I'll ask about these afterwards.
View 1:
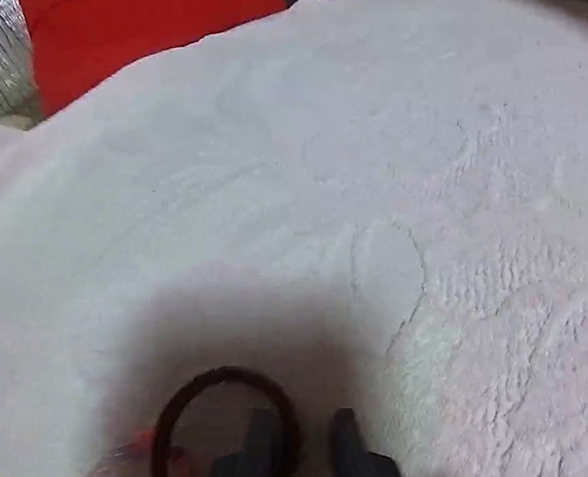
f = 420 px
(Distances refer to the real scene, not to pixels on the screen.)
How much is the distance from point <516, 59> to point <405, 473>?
Point <405, 473> lies at a distance from point <516, 59> of about 26.4 cm.
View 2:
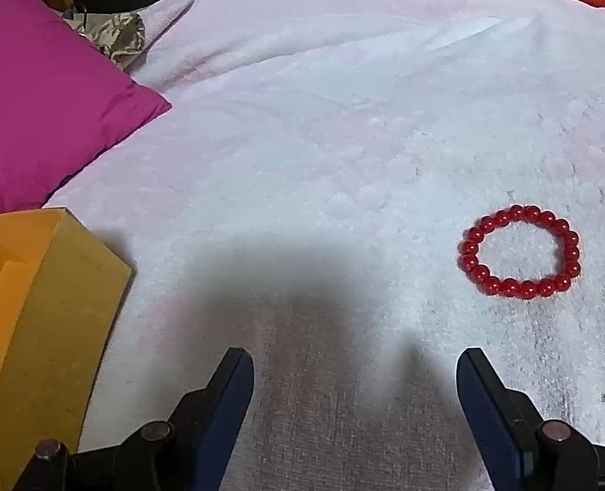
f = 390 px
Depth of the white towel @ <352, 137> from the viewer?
In camera coordinates, the white towel @ <352, 137> has a depth of 26.4 cm.
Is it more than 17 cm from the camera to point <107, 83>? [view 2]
Yes
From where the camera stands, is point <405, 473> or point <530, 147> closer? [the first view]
Comparing point <405, 473> and point <530, 147>, the smaller distance from the camera belongs to point <405, 473>.
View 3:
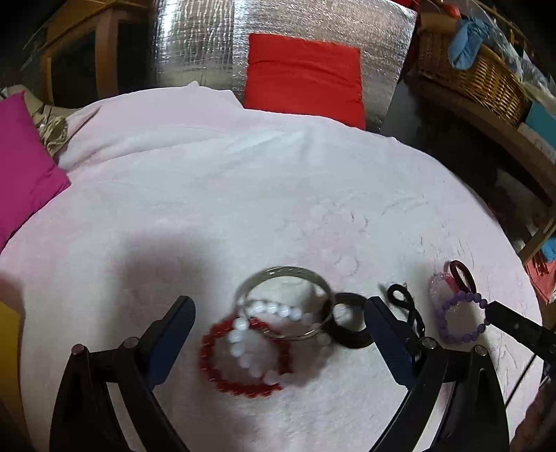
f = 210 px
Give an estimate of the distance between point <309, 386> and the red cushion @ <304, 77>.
Point <309, 386> and the red cushion @ <304, 77> sit about 72.1 cm from each other.
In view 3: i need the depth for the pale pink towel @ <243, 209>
The distance between the lens and the pale pink towel @ <243, 209> is 20.9 cm.
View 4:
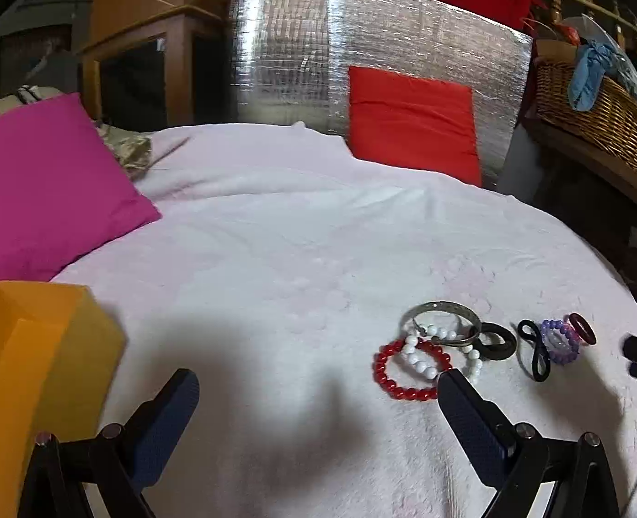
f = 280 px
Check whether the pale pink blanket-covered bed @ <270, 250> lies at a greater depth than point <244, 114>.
No
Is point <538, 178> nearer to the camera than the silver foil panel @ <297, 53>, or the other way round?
Comparing how far the silver foil panel @ <297, 53> and point <538, 178> are from the camera, the nearer is the silver foil panel @ <297, 53>.
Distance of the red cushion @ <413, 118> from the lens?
Seen from the camera, the red cushion @ <413, 118> lies at a depth of 69.4 cm.
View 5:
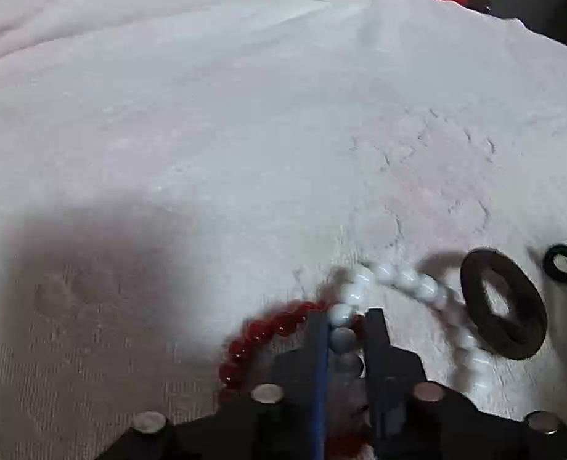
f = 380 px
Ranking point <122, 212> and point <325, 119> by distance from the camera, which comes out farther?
Between point <122, 212> and point <325, 119>, the more distant from the lens is point <325, 119>.
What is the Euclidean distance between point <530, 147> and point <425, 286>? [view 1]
A string stretched from point <530, 147> to point <425, 286> would measure 9.9 cm.
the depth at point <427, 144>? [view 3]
Measured from the camera, point <427, 144> is 76.8 cm away.
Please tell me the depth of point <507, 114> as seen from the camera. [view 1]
Point <507, 114> has a depth from the camera of 20.2 cm.
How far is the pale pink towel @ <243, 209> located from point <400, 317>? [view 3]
The actual distance between the pale pink towel @ <243, 209> and point <400, 317> is close to 17.7 cm.
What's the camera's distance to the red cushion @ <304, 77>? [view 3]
The picture puts the red cushion @ <304, 77> at a depth of 51.6 cm.
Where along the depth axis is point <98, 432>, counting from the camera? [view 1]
Point <98, 432> appears at a camera distance of 14.2 cm.
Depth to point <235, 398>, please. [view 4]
The distance between the lens and point <235, 398> is 16.4 cm.
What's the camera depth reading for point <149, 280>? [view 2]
The z-distance from the camera to point <149, 280> is 22.4 cm.
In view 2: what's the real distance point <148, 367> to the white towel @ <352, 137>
The direct distance between point <148, 367> and the white towel @ <352, 137> works out to 19.7 cm.
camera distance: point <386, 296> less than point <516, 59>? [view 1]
Yes
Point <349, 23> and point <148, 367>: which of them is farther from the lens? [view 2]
Of the two, point <349, 23> and point <148, 367>, the farther is point <349, 23>.
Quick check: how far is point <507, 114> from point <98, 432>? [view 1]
The distance separating point <507, 114> and point <98, 432> is roughly 24.8 cm.
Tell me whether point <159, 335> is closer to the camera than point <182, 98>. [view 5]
Yes
